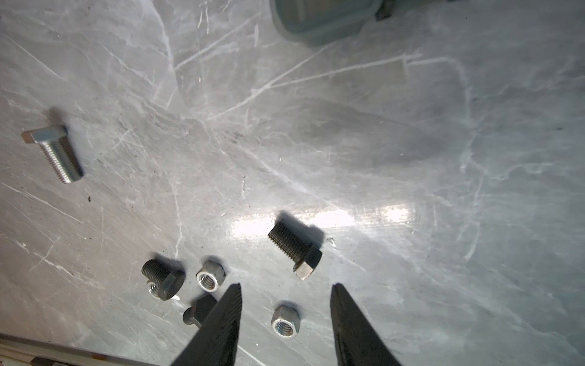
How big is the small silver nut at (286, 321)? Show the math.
Real size ≈ 2.8 cm
Edge pixels: (281, 337), (291, 307)
Size in the image = √((291 - 281)² + (337 - 307)²) = 32 px
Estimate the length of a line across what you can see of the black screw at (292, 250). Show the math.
Real size ≈ 4.0 cm
Edge pixels: (270, 231), (314, 268)
Size in the image = √((314 - 270)² + (268 - 231)²) = 57 px
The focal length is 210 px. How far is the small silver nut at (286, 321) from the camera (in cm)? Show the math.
Distance from the camera = focal length · real size / size in the image = 210 · 2.8 / 32 = 18.4 cm
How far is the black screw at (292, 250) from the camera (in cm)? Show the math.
Distance from the camera = focal length · real size / size in the image = 210 · 4.0 / 57 = 14.7 cm
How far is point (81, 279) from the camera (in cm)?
27.8
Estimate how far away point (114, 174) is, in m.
0.196
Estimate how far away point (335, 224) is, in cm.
15.3
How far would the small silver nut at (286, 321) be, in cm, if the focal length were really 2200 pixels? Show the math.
Distance from the camera = focal length · real size / size in the image = 2200 · 2.8 / 32 = 192.5 cm
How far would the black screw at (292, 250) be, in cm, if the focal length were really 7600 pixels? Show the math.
Distance from the camera = focal length · real size / size in the image = 7600 · 4.0 / 57 = 533.3 cm
